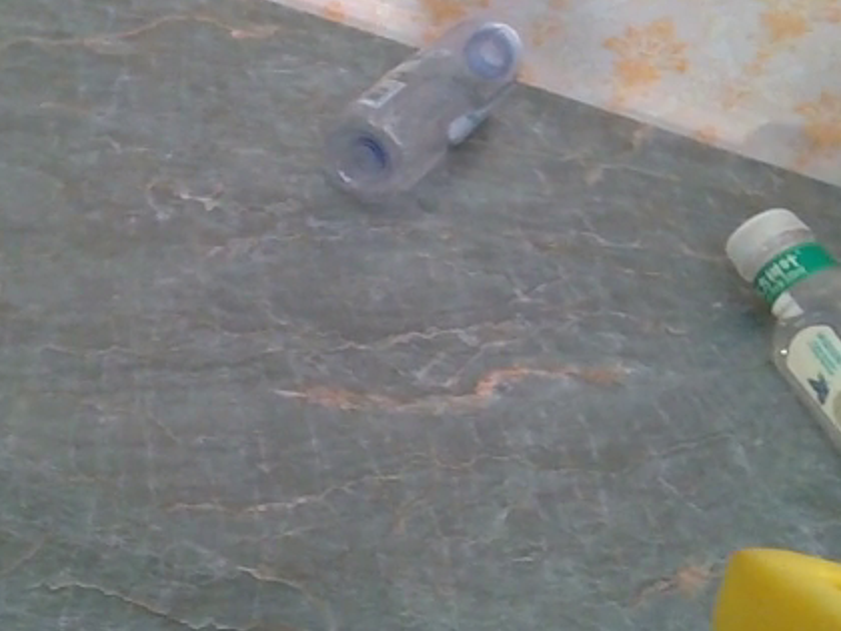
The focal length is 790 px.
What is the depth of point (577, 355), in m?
0.39
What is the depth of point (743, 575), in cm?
9.0
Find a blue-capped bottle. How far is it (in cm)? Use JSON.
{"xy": [433, 99], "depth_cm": 41.5}
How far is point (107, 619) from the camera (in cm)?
25.8
